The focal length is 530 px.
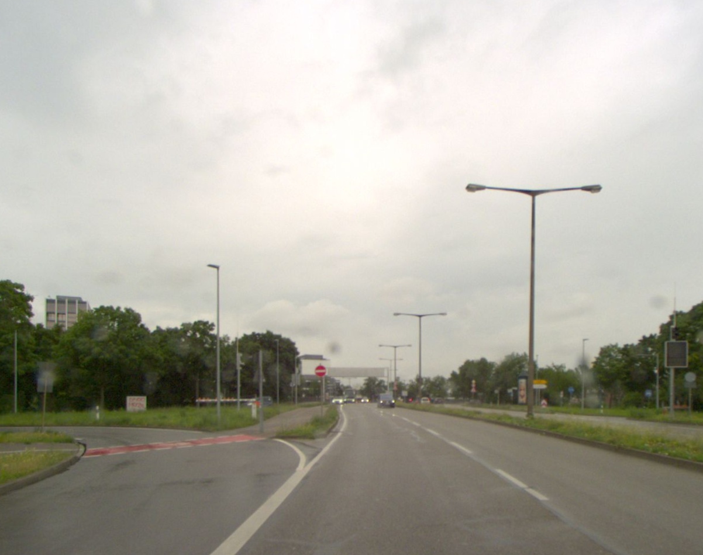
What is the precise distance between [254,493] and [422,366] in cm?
4872

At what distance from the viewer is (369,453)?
12.9m

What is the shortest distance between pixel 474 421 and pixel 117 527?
73.8 ft

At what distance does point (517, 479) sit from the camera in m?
8.71

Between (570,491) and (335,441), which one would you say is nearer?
(570,491)

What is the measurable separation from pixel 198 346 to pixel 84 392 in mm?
15783

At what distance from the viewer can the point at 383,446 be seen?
14.7 metres

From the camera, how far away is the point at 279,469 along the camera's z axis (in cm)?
1125

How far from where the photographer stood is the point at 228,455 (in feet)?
47.8

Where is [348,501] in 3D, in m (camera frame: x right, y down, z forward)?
(-0.04, 3.42, 7.67)

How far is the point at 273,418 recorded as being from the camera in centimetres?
3176

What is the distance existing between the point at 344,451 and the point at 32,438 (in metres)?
14.6

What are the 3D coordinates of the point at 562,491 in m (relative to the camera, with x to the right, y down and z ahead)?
(3.34, 3.30, 7.73)

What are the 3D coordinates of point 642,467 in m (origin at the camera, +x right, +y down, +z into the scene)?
(5.85, 3.74, 9.89)

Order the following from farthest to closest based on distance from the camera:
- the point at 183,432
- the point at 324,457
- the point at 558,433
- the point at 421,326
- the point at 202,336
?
the point at 202,336
the point at 421,326
the point at 183,432
the point at 558,433
the point at 324,457

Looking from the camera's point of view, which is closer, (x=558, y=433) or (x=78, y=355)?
(x=558, y=433)

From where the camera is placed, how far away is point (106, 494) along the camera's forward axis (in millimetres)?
9010

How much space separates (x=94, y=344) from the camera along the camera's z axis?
58840 millimetres

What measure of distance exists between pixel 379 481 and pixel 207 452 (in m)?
8.19

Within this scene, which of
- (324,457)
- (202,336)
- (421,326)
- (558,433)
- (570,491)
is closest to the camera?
(570,491)

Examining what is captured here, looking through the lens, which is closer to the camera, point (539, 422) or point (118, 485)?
point (118, 485)

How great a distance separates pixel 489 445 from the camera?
14599 millimetres

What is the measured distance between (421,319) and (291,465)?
46404 mm
